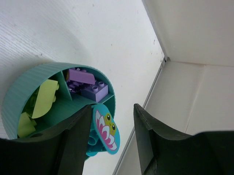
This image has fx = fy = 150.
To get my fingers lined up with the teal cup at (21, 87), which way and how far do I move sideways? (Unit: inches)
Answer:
Left by 4.2 in
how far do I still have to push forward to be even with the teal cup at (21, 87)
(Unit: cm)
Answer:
Around 2.9 cm
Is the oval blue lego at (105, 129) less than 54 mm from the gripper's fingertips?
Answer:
Yep
